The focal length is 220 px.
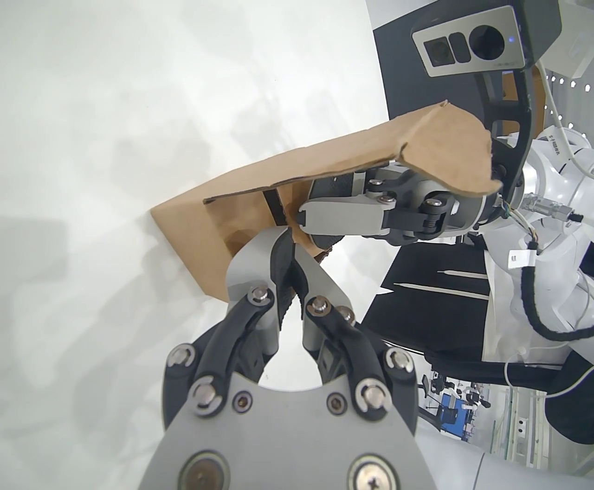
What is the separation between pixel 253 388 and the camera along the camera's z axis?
2.38 inches

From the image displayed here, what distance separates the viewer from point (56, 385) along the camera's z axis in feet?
0.381

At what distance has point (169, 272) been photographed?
0.536 feet

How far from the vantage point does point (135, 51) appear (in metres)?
0.138

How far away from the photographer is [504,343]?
533 mm

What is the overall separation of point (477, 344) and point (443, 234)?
2.112 feet

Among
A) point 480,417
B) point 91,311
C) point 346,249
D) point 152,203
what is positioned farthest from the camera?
point 480,417

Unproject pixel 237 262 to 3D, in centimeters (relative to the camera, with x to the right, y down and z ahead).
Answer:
(-2.3, 0.6, 9.7)

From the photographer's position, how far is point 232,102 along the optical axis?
19.6 centimetres

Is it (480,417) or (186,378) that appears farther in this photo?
(480,417)

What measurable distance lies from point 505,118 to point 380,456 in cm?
20.2

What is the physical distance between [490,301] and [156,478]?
763 millimetres

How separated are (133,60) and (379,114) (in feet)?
1.403

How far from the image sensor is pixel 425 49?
0.120m

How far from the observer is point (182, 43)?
0.159 metres

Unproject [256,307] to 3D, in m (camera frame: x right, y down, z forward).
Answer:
(-0.012, 0.021, 0.080)

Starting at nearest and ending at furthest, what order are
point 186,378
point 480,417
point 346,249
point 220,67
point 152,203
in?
point 186,378 → point 152,203 → point 220,67 → point 346,249 → point 480,417

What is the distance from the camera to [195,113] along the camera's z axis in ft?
0.564

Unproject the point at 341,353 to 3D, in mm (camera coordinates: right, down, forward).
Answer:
(16, 33, 70)

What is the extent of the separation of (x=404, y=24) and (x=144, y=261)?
1.116 meters

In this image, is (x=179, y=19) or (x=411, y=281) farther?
(x=411, y=281)

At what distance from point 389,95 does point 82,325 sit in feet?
3.741
